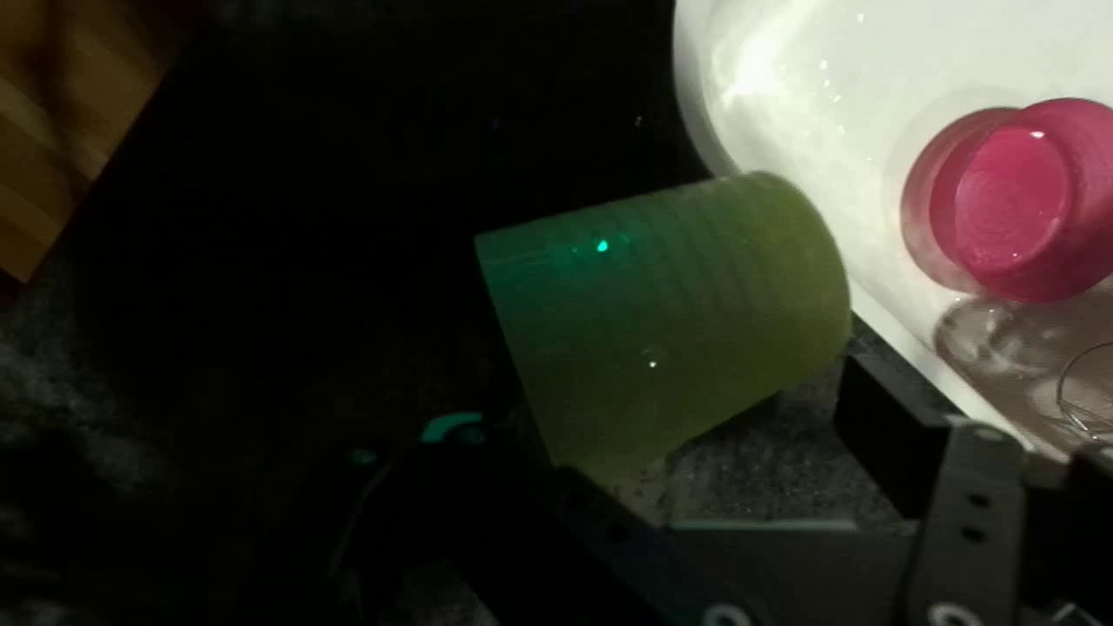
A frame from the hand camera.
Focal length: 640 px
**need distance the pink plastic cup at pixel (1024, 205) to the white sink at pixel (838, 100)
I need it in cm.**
14.5 cm

